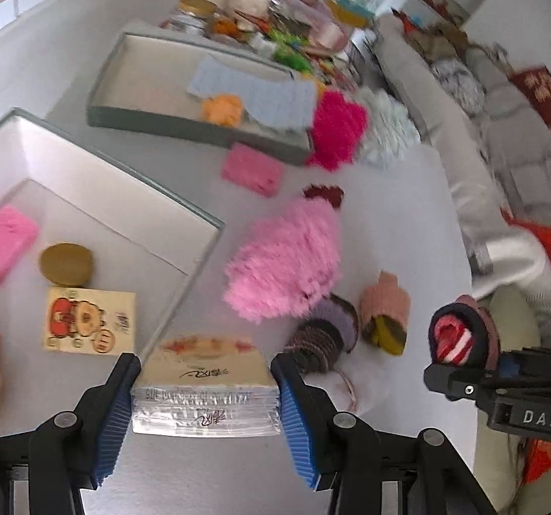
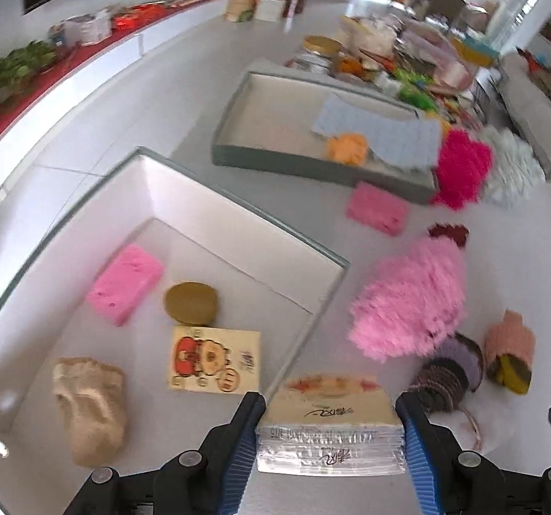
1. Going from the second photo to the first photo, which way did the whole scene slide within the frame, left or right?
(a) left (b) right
(a)
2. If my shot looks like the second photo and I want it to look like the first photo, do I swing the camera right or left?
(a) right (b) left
(a)
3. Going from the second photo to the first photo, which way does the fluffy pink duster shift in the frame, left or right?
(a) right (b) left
(b)
